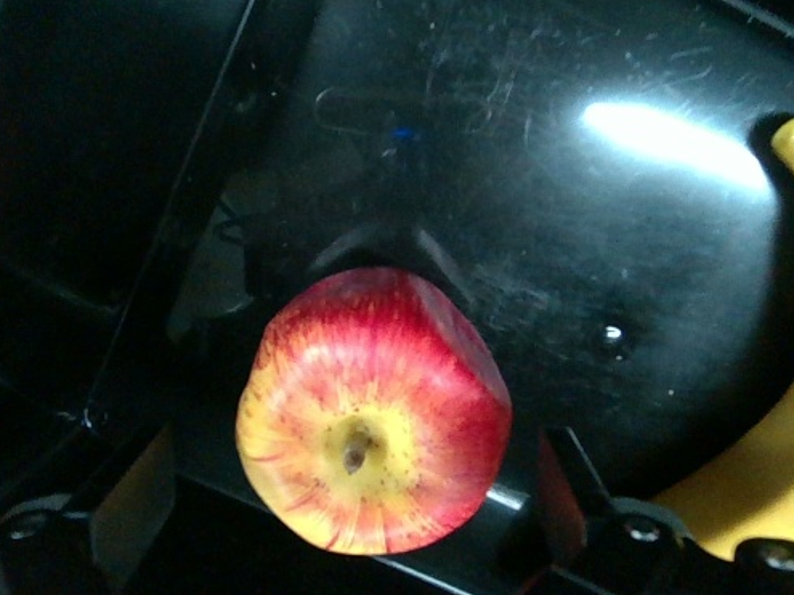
The arm's lateral step to align the jaws with the apple at <374, 412> is 0.6 cm right.
